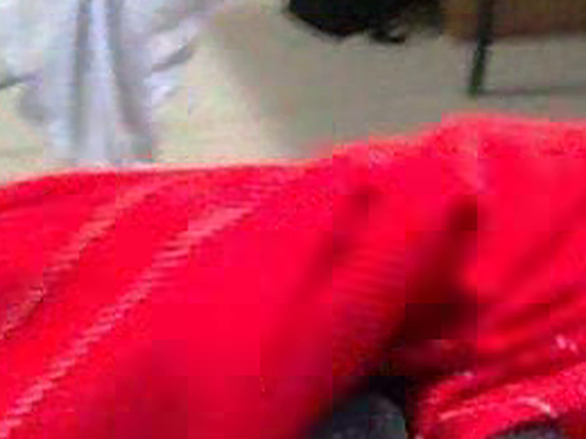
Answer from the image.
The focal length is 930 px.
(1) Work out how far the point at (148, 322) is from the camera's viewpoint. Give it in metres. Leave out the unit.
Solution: 0.077
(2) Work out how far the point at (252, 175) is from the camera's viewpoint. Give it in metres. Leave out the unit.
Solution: 0.082
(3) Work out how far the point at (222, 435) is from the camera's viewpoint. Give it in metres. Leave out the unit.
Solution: 0.072
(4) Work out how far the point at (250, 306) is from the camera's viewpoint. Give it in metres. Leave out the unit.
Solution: 0.075
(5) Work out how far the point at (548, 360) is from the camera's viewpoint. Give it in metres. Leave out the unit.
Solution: 0.083
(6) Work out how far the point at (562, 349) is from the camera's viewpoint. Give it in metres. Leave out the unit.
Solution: 0.084
